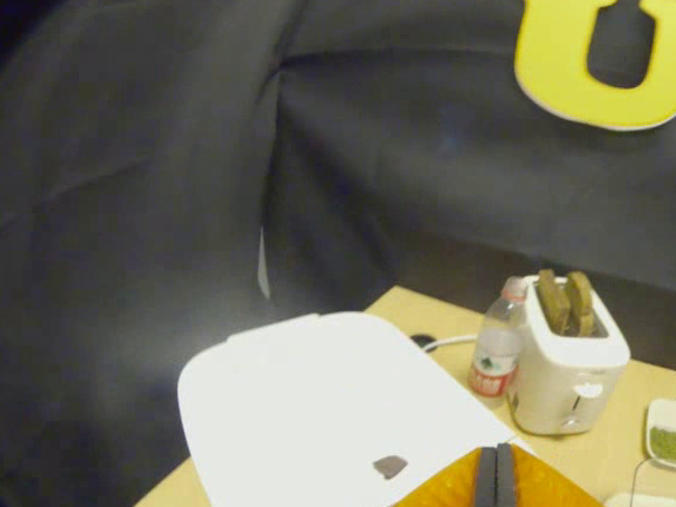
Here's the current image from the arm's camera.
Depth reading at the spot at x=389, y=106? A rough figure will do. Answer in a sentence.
The spot at x=389, y=106 has a depth from the camera of 71 centimetres.
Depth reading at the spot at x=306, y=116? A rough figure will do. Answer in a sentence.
The spot at x=306, y=116 has a depth from the camera of 84 centimetres.
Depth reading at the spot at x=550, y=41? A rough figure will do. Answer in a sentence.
The spot at x=550, y=41 has a depth from the camera of 48 centimetres.
